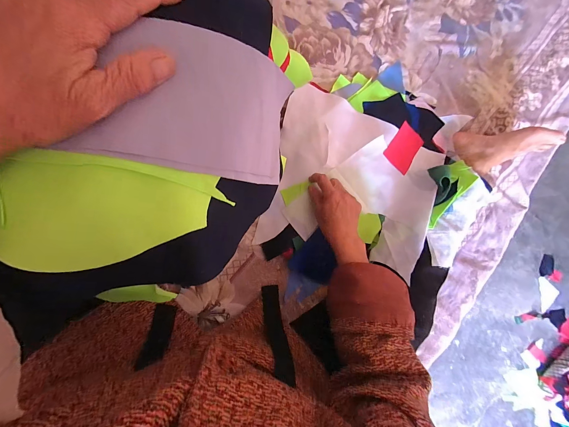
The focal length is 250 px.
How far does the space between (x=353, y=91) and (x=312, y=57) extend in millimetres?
111

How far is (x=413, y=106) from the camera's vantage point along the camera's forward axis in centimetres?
54.1

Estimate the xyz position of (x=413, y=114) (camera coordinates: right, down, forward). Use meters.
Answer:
(0.279, -0.214, 0.542)

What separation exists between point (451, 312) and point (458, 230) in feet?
0.64

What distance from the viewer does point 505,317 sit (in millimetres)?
1156

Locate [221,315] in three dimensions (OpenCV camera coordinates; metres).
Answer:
(-0.119, 0.194, 0.476)

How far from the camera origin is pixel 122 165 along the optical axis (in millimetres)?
172

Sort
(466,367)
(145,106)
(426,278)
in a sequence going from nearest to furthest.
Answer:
(145,106) < (426,278) < (466,367)

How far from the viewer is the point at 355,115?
0.50 meters

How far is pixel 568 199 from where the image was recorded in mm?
1160

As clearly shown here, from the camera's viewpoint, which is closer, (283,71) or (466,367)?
(283,71)

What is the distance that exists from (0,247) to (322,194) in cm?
36.6

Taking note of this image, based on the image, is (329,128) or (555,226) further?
(555,226)

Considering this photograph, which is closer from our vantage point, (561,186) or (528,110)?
(528,110)

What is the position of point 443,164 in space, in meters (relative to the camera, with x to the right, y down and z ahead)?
(0.322, -0.099, 0.511)

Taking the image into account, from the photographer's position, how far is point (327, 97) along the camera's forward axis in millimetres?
502

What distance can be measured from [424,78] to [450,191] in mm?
277

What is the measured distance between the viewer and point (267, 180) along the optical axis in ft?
0.87

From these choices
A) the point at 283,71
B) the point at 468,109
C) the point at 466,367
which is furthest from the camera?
the point at 466,367

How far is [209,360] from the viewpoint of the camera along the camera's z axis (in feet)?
0.82

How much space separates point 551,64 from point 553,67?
0.01 meters

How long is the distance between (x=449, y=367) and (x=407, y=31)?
4.321 ft

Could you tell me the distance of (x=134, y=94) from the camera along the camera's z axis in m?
0.16
